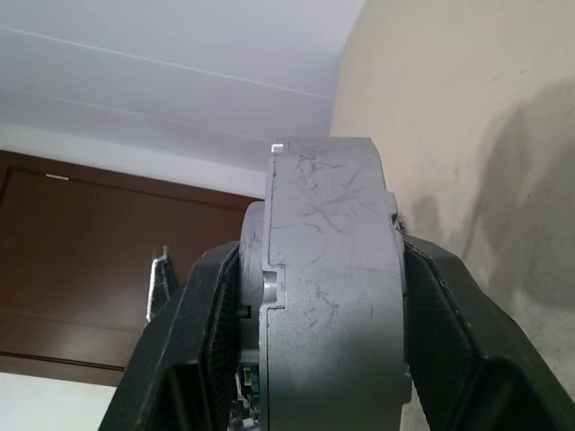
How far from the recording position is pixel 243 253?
86 mm

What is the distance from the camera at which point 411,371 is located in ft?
0.26

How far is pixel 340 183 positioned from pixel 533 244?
12.9cm

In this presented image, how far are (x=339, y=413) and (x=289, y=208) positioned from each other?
0.04 metres

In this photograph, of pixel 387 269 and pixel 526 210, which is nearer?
pixel 387 269

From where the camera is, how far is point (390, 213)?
0.08m

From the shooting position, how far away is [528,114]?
0.18m

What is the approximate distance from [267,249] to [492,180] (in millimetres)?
176

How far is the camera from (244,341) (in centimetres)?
8.1

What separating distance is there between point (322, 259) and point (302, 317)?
13 millimetres

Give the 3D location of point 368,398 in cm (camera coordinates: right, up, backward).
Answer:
(1.8, -3.7, -7.2)

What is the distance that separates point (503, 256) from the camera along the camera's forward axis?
0.18 metres

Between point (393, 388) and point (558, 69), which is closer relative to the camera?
point (393, 388)

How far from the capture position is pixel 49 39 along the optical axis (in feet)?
2.86

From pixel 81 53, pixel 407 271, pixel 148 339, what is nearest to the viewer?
pixel 148 339

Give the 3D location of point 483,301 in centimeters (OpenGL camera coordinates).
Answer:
(3.8, -1.7, -6.7)

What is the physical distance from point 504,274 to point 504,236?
0.02 m

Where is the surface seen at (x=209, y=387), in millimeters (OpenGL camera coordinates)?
(-12, -29, -60)

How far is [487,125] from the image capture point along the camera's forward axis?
0.21 meters

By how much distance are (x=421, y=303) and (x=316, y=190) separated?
35 millimetres

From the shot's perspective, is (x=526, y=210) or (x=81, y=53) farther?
(x=81, y=53)

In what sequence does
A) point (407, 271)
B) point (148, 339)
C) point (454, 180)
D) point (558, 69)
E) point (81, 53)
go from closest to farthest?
point (148, 339), point (407, 271), point (558, 69), point (454, 180), point (81, 53)

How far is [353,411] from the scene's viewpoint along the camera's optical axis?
72 mm
